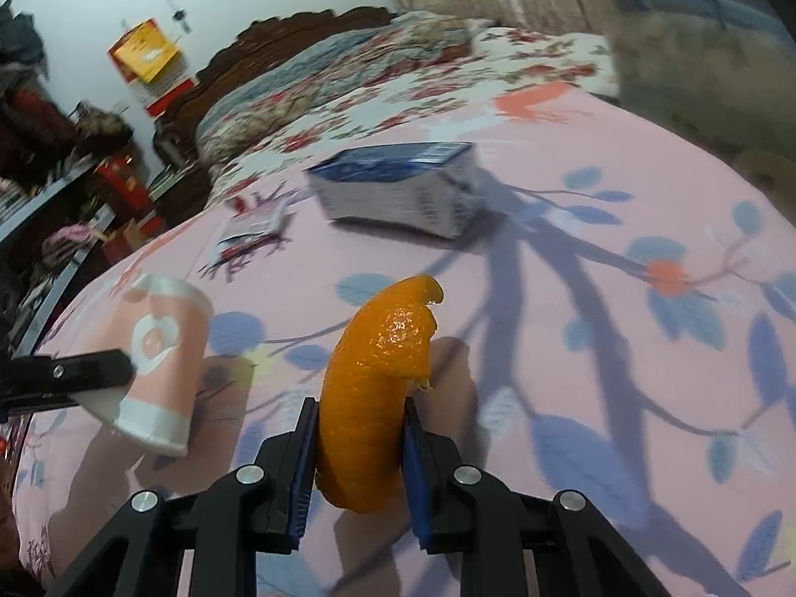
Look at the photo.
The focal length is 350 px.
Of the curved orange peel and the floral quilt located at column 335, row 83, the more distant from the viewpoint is the floral quilt.
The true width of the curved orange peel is 27 millimetres.
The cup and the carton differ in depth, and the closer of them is the cup.
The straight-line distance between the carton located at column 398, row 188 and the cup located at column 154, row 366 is 163 millimetres.
